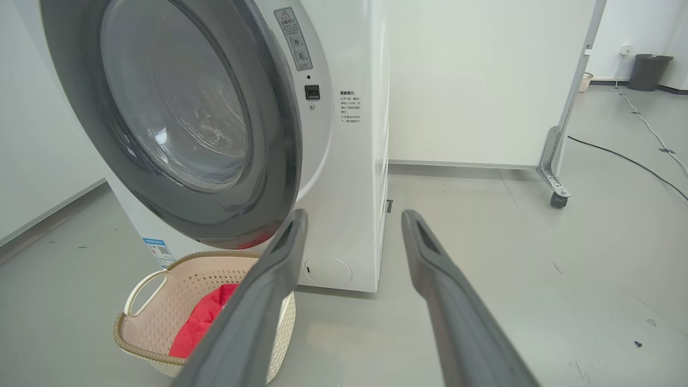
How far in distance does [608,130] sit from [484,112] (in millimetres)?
1151

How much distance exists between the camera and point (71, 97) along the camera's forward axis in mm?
404

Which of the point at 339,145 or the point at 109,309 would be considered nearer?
the point at 339,145

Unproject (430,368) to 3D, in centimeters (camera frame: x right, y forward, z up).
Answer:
(15.9, 46.9, -31.8)

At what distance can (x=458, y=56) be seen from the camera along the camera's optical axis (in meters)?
0.820

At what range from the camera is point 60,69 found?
39.4cm

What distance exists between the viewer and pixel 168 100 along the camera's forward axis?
0.470m

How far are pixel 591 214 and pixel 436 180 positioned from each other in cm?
50.2

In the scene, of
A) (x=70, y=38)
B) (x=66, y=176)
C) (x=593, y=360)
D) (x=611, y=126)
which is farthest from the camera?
(x=611, y=126)

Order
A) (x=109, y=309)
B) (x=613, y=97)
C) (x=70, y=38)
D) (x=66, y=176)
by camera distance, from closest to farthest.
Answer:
(x=70, y=38) < (x=109, y=309) < (x=66, y=176) < (x=613, y=97)

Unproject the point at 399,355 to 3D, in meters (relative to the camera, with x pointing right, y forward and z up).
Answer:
(0.107, 0.495, -0.307)

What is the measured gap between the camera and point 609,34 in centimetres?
228.0

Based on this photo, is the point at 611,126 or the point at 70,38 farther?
the point at 611,126

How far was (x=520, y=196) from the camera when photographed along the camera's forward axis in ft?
3.037

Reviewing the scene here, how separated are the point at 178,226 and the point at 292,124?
14.18 inches

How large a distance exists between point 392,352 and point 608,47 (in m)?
3.477

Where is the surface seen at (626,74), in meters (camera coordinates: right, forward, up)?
(2.714, 2.359, 1.129)

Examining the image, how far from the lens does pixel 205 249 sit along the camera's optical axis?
0.599 meters

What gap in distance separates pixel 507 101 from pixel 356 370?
0.902 metres

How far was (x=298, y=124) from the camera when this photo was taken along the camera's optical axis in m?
0.277

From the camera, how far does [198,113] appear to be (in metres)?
0.472

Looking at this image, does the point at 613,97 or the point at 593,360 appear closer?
the point at 593,360

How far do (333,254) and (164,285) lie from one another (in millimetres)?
340
